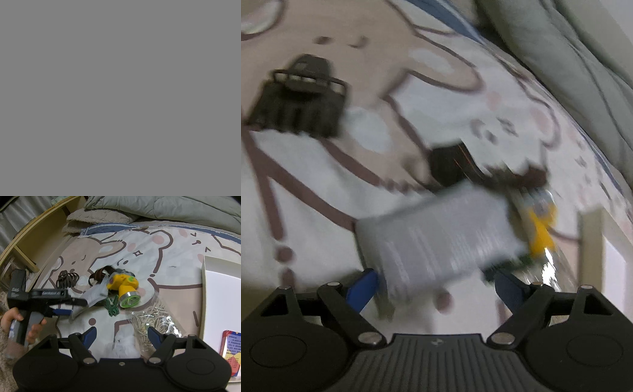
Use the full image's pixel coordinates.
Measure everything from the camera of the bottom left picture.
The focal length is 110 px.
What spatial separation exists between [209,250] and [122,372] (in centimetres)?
40.6

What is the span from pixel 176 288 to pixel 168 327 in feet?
0.35

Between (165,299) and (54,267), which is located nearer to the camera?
(165,299)

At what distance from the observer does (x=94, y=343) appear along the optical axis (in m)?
0.23

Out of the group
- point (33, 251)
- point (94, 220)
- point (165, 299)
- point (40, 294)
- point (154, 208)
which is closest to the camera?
point (40, 294)

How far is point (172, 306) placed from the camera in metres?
0.23

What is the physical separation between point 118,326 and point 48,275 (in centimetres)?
45.4

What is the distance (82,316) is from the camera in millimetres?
284

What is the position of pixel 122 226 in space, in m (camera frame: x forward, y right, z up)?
(0.469, -0.004, 0.365)

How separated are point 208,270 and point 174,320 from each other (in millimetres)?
188

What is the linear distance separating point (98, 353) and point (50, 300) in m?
0.15

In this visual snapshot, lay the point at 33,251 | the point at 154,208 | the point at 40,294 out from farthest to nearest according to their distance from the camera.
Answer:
1. the point at 33,251
2. the point at 154,208
3. the point at 40,294

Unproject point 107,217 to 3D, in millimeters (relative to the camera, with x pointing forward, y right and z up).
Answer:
(483, -85, 454)

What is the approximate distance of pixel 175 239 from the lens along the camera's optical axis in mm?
316

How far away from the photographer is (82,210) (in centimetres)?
48.8

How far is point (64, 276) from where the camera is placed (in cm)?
35.2

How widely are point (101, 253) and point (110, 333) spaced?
1.070 feet

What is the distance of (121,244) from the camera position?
16.07 inches

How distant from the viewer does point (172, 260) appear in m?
0.29

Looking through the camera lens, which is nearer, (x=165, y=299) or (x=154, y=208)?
(x=165, y=299)

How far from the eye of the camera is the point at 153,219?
1.619 ft

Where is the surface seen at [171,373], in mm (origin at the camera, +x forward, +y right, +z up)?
(42, 24, -36)

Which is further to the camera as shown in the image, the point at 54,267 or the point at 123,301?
the point at 54,267
